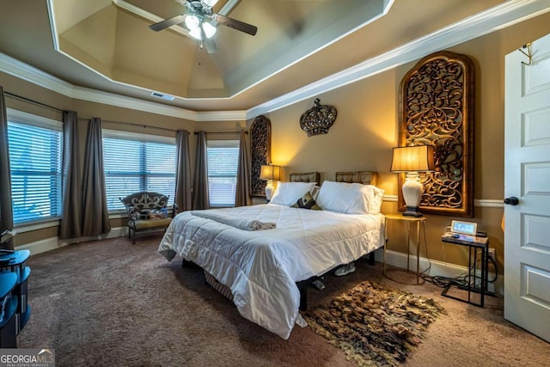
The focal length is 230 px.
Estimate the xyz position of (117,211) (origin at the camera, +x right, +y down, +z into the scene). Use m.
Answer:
(-3.21, 0.56, 4.60)

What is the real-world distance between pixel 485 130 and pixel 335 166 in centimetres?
185

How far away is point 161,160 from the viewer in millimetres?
5156

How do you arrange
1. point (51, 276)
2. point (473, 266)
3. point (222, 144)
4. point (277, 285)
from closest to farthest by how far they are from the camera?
point (277, 285) < point (473, 266) < point (51, 276) < point (222, 144)

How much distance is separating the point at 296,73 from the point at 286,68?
24 cm

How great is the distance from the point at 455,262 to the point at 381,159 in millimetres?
1487

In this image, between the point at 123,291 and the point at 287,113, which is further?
the point at 287,113

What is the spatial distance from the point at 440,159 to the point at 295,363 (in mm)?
2582

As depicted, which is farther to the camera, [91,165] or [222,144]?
[222,144]

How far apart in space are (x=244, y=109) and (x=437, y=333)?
203 inches

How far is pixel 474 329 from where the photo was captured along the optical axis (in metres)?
1.73

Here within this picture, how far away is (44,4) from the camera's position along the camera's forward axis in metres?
2.28

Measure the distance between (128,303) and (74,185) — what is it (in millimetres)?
3074

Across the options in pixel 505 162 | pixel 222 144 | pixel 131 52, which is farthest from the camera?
pixel 222 144

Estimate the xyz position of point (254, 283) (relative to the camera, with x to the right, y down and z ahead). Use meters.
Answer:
(-0.14, 0.70, 1.59)

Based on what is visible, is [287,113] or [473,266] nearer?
[473,266]

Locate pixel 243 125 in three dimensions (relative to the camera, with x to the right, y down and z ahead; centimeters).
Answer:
(-78, -144, 559)

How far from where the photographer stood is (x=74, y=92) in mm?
4105

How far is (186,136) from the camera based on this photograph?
17.4ft

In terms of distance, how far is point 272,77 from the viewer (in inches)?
149

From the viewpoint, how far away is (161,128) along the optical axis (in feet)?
16.8

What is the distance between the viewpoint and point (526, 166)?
5.66ft

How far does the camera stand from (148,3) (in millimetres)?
3139
